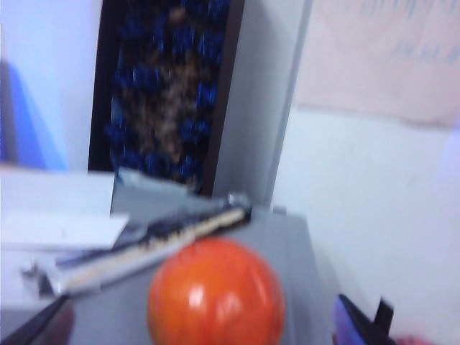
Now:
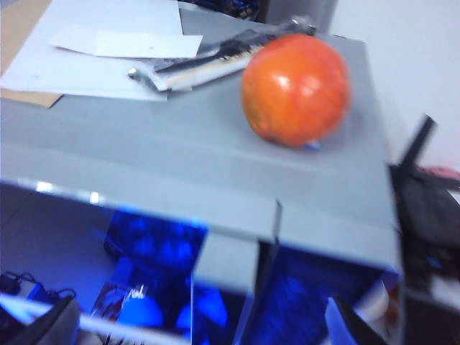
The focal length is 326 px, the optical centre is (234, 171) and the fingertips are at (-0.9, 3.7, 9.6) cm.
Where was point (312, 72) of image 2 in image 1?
[230, 293]
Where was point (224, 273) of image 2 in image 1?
out of view
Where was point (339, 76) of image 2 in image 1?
[265, 294]
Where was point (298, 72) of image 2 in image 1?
[213, 293]
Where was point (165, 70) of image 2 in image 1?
[71, 264]
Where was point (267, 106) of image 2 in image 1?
[174, 334]
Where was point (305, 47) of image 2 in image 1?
[222, 259]
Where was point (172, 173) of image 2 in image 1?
out of view
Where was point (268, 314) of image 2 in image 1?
out of view
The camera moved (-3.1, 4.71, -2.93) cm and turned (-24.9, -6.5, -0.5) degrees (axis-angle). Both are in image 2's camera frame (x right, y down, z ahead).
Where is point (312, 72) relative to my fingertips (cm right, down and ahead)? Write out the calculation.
In image 1: (230, 293)
Lens distortion: small
With the camera's turn undone = (230, 293) rotated by (24.9, 6.5, 0.5) degrees = (266, 146)
Parallax in y = 146 - 72 = 74 px
Pixels from centre = 146 - 171 = -25 px
Depth = (focal length × move down - pixels from centre × move ahead) / parallax = (326 × 4.71 - (-25) × (-2.93)) / 74 = (1535.46 - 73.25) / 74 = 1462.21 / 74 = 19.8 cm
Right of the camera = (x - centre x) × depth / focal length = (312 - 234) × 19.8 / 326 = 4.7 cm
Down from the camera = (y - centre y) × depth / focal length = (72 - 171) × 19.8 / 326 = -6.0 cm
Offset = (right, down, depth) - fingertips = (4.7, -6.0, 19.8) - (-0.9, 3.7, 9.6) = (5.6, -9.7, 10.2) cm
Would the fingertips close on that exact spot? no
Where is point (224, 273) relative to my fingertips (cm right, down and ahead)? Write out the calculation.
In image 1: out of view, so can't triangulate
Estimated depth ≈ 18.7 cm
Right of the camera = (x - centre x) × depth / focal length = (224 - 234) × 18.7 / 326 = -0.6 cm
Down from the camera = (y - centre y) × depth / focal length = (273 - 171) × 18.7 / 326 = 5.9 cm
Offset = (right, down, depth) - fingertips = (-0.6, 5.9, 18.7) - (-0.9, 3.7, 9.6) = (0.3, 2.2, 9.1) cm
Would the fingertips close on that exact spot? no
